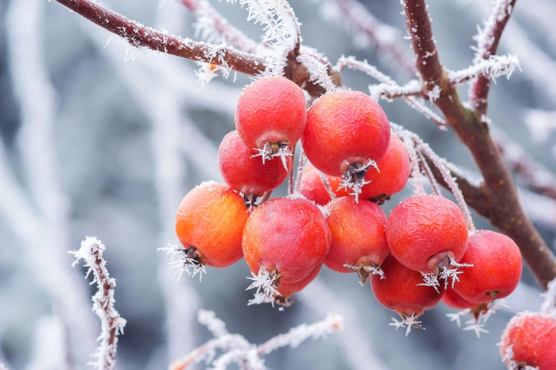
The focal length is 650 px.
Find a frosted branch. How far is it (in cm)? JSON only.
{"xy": [389, 81], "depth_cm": 21.7}
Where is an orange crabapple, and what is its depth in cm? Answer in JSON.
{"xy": [286, 239], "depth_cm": 17.3}
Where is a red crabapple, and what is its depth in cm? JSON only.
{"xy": [346, 135], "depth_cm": 16.8}
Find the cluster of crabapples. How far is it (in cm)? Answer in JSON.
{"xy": [337, 208], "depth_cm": 18.7}
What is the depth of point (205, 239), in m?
0.183
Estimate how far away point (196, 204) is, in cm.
18.7
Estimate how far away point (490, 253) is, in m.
0.185
